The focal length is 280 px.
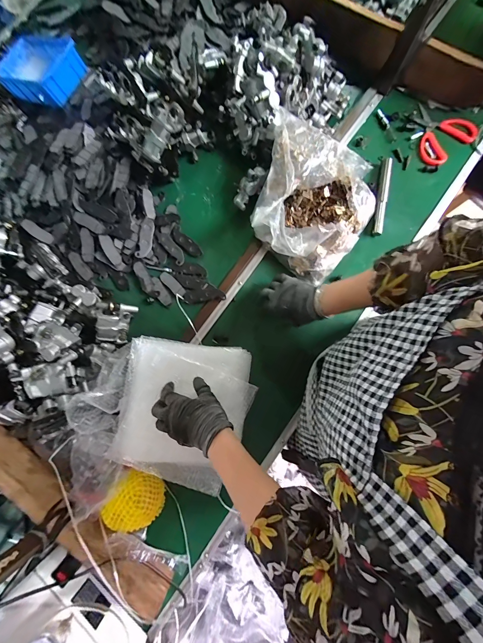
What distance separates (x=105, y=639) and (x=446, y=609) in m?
0.580

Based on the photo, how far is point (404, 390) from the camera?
227 mm

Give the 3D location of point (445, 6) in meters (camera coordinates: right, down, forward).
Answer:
(0.527, -0.815, 0.713)

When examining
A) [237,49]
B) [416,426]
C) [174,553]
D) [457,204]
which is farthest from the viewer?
[457,204]

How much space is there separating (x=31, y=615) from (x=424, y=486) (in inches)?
22.91

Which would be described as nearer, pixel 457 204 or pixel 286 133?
pixel 286 133

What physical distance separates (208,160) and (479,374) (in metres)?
0.690

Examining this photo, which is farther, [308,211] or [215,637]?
[215,637]

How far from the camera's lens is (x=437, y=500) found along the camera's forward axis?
0.174 metres

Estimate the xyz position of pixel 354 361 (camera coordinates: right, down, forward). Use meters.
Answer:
(0.141, 0.050, 0.342)

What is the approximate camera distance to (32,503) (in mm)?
481

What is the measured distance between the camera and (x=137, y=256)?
610 mm

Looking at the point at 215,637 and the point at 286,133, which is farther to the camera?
the point at 215,637

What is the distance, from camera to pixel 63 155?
1.933 feet

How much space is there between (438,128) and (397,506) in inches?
32.39

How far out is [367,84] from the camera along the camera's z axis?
672 mm

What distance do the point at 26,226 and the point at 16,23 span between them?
0.652m

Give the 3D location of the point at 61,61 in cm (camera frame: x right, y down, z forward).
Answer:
(-41.6, -60.1, 63.6)

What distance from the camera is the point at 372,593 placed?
17.8 cm

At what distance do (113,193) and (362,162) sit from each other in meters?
0.521

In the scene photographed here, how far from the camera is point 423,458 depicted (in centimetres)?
19.2

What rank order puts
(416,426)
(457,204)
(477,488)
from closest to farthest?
(477,488)
(416,426)
(457,204)

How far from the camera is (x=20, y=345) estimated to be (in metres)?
0.510
